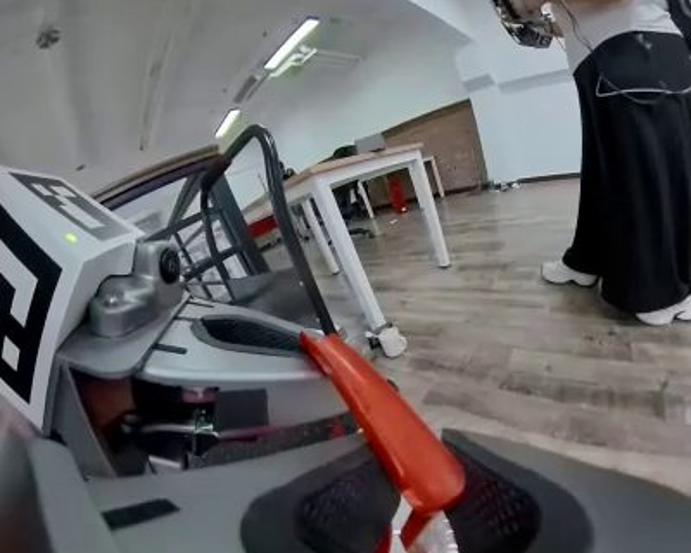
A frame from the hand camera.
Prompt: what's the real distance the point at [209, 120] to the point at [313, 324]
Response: Approximately 6.734 m.

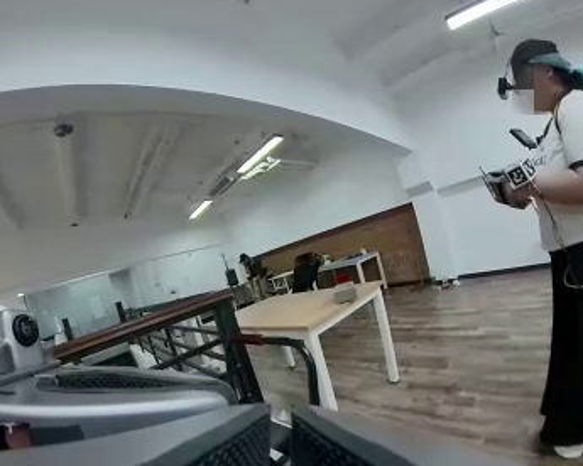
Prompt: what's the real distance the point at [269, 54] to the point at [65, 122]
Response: Approximately 1.972 m.

